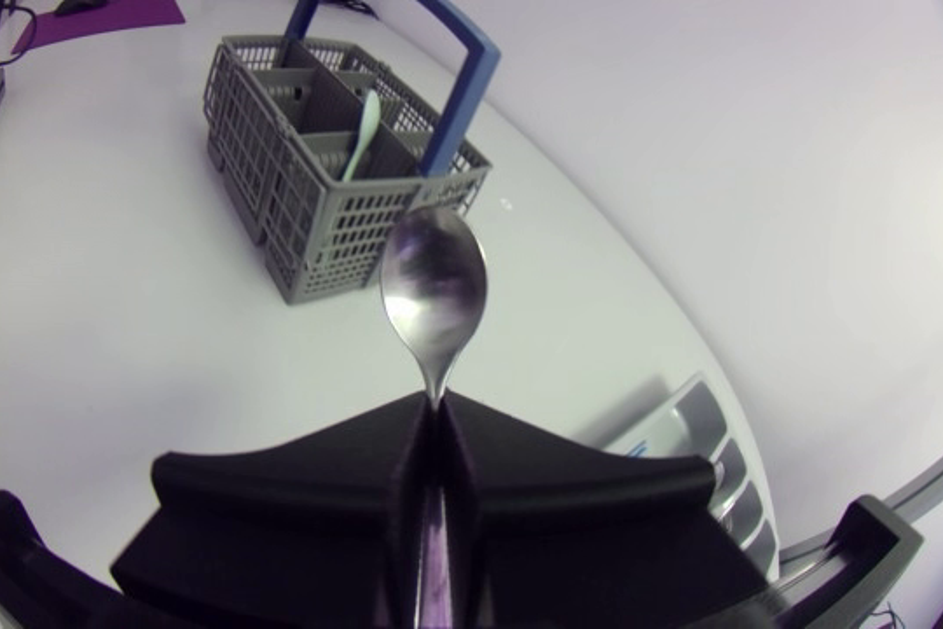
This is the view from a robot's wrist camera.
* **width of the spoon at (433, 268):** 2.4 centimeters
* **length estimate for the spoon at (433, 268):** 5.1 centimeters
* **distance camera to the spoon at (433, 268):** 10.0 centimeters
